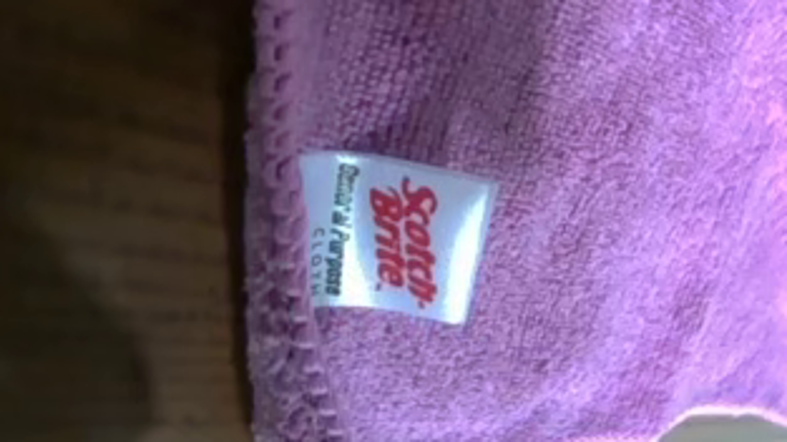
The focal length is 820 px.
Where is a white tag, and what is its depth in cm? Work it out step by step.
Position in the image: (401, 209)
Edges: (379, 308), (399, 161)
Span in the image = sqrt((399 - 379)^2 + (308 - 161)^2) = 148 px
Physical span: about 2.0 cm
Depth = focal length * physical span / span in the image = 820 * 2.0 / 148 = 11.1 cm
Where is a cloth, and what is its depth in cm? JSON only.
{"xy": [657, 1], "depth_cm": 13.3}
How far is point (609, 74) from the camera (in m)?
0.13
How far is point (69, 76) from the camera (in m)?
0.08
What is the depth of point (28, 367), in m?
0.09
